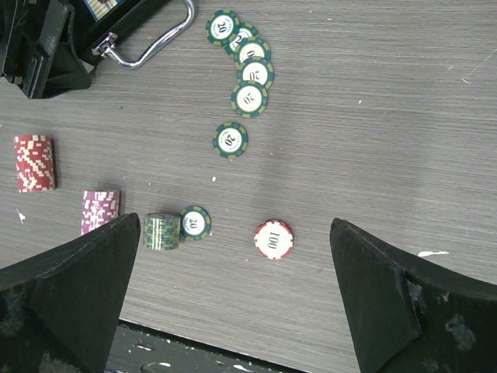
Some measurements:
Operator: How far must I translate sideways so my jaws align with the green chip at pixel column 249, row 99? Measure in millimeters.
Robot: 14 mm right
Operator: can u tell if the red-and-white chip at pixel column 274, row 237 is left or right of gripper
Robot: right
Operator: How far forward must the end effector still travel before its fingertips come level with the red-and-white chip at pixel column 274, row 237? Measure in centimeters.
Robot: 10.3 cm
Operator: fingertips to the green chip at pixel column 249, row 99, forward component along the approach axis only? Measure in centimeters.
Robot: 22.1 cm
